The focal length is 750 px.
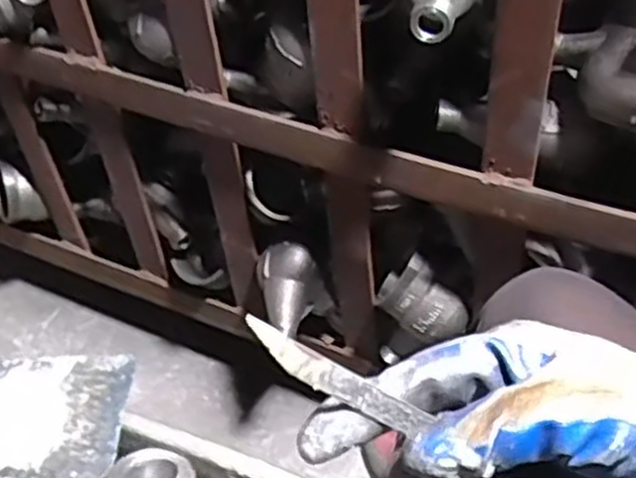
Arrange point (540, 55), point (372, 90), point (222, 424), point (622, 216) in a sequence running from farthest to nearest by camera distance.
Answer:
point (222, 424) → point (372, 90) → point (622, 216) → point (540, 55)

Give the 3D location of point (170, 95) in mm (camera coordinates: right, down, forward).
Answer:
(-128, -126, 670)

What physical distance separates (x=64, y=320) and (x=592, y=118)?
2.712ft

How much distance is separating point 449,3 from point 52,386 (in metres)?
0.479

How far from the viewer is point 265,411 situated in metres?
0.977

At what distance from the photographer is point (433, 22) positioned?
43.3cm

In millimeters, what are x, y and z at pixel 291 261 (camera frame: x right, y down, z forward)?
(-25, 22, 759)

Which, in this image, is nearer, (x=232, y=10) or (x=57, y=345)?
(x=232, y=10)

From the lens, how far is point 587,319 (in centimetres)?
48.5

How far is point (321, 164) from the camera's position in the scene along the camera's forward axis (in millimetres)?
623

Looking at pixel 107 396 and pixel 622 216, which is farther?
pixel 107 396

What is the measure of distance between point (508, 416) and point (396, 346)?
0.506 m

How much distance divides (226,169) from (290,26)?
0.637 ft

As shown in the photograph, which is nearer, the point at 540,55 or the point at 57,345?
the point at 540,55

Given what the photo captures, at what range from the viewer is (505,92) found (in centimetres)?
50.0

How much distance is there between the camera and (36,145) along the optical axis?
0.858 metres

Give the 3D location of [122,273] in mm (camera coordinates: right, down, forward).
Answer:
(-235, 41, 956)

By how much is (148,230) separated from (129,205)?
0.039 meters

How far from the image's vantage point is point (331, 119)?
60.1 cm

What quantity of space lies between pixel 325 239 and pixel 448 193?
18.2 cm

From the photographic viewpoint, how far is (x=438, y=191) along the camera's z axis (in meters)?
0.582

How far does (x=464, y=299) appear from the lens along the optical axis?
694 mm

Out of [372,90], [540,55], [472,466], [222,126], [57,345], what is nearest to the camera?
[472,466]
